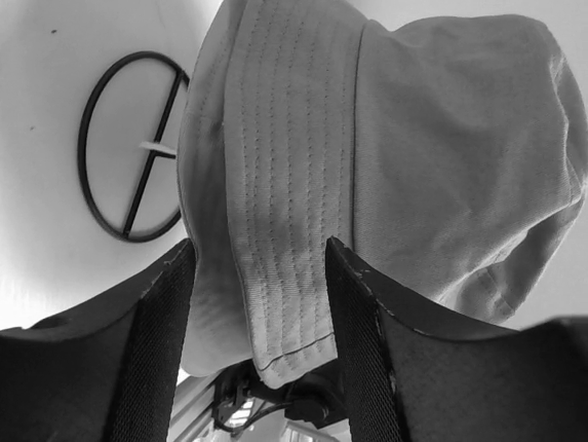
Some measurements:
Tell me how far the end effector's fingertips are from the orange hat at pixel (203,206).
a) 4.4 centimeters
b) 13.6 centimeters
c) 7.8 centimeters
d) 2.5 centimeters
d
